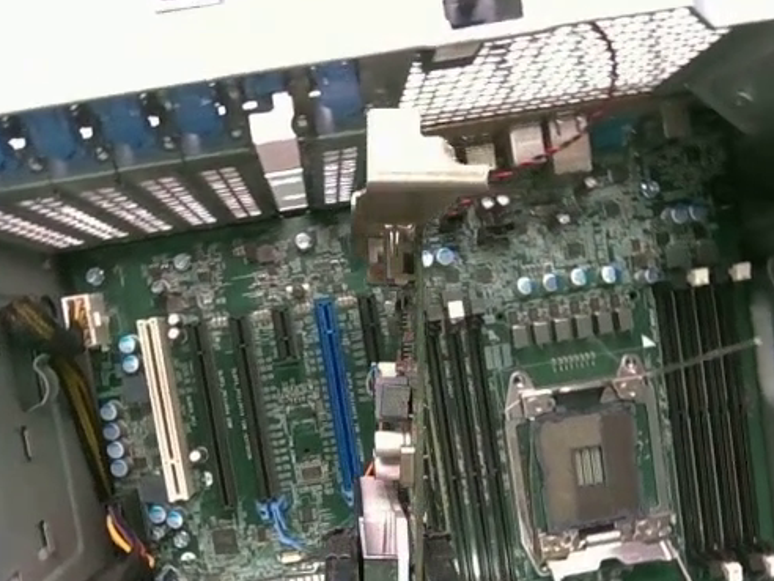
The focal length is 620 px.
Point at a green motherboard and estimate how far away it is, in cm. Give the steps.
Pixel: (559, 277)
Endpoints: (143, 497), (755, 384)
Size in pixels = sqrt((755 - 143)^2 + (497 - 384)^2) = 622 px
Actual size: about 30.6 cm
Distance = focal length * actual size / size in pixels = 620 * 30.6 / 622 = 30.5 cm
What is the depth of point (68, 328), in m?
0.25
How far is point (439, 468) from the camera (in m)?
0.30
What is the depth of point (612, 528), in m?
0.30
